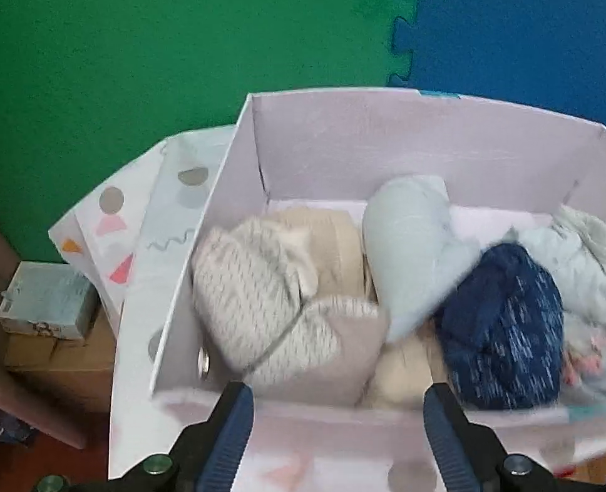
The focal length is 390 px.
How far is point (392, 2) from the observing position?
1.121 ft

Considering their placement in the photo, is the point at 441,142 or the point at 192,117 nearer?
the point at 441,142

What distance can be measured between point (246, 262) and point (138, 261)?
190 millimetres

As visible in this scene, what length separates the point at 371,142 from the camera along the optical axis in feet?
0.95

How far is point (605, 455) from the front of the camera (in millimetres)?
250

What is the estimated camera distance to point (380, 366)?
17.7 cm

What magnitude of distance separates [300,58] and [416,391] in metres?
0.36

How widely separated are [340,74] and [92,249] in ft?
1.11

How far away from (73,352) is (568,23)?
32.04 inches

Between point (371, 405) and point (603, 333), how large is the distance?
0.17 meters

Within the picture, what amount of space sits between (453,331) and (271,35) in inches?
13.88

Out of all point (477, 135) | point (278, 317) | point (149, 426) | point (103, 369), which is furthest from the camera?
point (103, 369)

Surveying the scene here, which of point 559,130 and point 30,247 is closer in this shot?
point 559,130

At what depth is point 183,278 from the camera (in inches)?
6.18

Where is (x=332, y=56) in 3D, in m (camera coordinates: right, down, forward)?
(0.028, -0.214, 0.394)

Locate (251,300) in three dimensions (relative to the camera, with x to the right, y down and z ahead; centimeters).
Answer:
(-2.1, 2.2, 15.6)

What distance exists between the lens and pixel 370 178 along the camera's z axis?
0.32m

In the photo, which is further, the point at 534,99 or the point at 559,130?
the point at 534,99

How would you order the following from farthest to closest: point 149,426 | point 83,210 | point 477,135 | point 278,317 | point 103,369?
point 103,369 → point 83,210 → point 477,135 → point 149,426 → point 278,317

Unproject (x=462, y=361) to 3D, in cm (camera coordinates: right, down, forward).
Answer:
(7.9, 5.6, 17.3)

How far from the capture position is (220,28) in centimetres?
36.3

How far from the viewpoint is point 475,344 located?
17.0 centimetres

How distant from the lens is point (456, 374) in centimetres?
17.5
